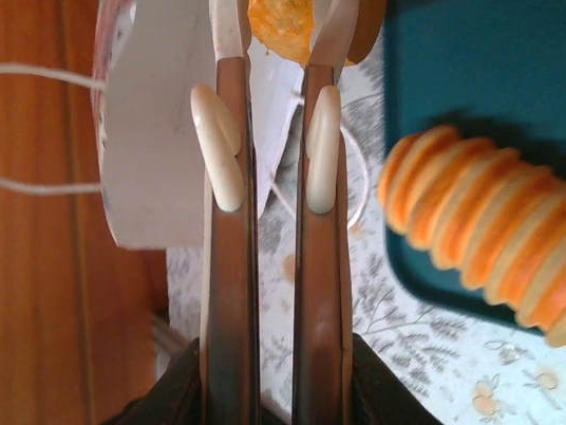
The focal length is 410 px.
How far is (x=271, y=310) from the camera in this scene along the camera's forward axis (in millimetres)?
417

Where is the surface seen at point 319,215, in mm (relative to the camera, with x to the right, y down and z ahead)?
(7, 1, 82)

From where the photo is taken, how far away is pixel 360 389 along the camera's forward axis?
6.6 centimetres

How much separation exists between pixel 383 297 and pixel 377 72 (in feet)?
0.523

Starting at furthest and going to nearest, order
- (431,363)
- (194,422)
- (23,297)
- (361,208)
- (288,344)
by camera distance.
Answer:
(23,297) → (288,344) → (361,208) → (431,363) → (194,422)

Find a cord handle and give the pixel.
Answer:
(17, 69)

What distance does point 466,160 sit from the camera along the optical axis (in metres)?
0.203

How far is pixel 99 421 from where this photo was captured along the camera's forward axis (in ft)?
2.209

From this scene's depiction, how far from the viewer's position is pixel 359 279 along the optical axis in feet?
1.042

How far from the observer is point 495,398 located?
0.237 metres

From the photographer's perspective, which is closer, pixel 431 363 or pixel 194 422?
pixel 194 422

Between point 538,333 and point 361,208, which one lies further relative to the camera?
point 361,208

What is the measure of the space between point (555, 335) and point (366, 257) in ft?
0.486

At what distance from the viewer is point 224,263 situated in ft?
0.252

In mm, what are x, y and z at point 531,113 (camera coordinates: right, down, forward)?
(124, -49, 209)

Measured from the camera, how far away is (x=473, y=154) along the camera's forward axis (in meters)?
0.203

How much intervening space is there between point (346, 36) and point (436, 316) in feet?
0.694
